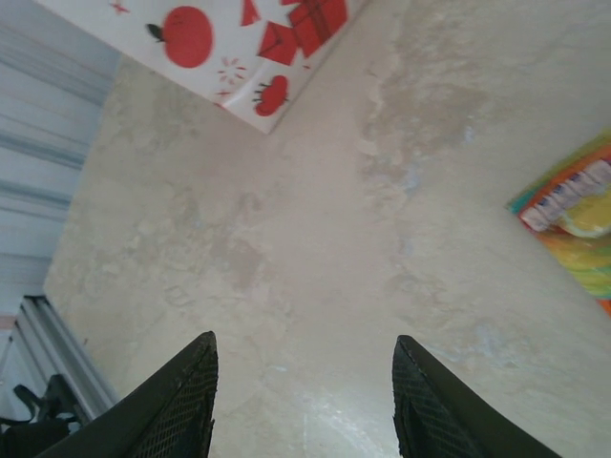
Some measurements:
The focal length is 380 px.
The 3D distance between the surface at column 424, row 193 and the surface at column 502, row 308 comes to 8.1 centimetres.
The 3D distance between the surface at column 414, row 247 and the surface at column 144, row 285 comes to 30.9 centimetres.
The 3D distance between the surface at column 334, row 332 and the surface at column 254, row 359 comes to 8.0 centimetres.
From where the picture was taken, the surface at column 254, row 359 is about 29.9 centimetres away.
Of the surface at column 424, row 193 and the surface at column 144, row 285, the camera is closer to the surface at column 424, row 193.
